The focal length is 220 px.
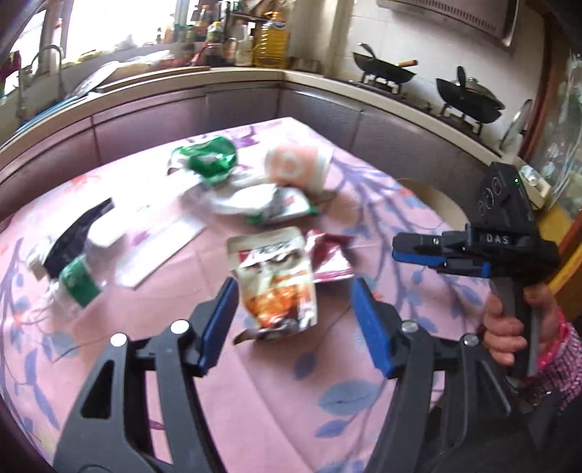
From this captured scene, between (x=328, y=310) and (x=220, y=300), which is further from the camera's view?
(x=328, y=310)

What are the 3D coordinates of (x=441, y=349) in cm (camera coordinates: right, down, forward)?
(5.7, 4.6, 6.5)

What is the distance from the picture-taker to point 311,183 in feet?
0.906

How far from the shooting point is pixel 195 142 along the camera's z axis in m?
0.410

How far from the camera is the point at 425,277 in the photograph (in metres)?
0.241

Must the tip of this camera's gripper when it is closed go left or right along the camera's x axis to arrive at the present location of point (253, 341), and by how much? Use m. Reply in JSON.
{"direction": "left", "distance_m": 0.034}

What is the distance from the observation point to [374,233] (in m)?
0.280

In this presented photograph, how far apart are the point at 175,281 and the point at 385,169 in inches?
30.47

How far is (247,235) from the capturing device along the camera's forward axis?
24.0 centimetres

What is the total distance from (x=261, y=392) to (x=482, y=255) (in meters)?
0.249

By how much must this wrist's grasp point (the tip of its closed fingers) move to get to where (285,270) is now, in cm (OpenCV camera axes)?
(-0.8, -0.1, 6.2)

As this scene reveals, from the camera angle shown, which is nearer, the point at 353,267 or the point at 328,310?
the point at 328,310

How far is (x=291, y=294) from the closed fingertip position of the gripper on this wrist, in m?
0.040

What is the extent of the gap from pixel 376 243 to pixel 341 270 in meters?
0.096

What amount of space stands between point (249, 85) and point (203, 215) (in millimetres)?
705

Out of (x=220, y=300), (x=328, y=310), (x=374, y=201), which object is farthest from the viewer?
(x=374, y=201)

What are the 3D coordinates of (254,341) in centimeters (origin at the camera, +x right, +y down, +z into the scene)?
(-3.3, 8.9, 16.5)

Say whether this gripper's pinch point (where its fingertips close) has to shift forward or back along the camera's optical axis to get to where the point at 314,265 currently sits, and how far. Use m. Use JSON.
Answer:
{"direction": "forward", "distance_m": 0.071}

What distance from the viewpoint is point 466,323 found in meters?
0.199

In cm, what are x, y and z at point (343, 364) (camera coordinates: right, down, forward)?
(4.1, 11.2, 16.1)

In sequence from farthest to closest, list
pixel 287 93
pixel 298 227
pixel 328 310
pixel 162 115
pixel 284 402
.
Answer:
pixel 287 93, pixel 162 115, pixel 298 227, pixel 328 310, pixel 284 402

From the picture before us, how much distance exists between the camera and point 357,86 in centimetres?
71.2

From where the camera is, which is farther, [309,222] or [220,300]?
[309,222]

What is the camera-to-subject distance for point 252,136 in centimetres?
44.6

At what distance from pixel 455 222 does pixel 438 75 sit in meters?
0.919

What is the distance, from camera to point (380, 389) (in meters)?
0.146

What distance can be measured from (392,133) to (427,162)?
0.517 ft
